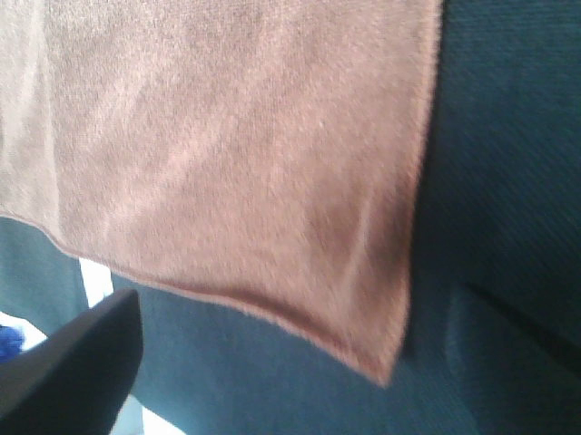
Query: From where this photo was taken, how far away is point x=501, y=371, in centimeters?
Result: 9.4 cm
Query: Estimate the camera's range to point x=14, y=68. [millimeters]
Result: 259 mm
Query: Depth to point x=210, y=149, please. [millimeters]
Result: 178 mm
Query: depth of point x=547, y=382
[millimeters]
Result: 78 mm
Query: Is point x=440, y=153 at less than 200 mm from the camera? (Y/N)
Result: Y
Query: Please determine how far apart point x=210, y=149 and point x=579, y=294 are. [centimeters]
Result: 12.9 cm
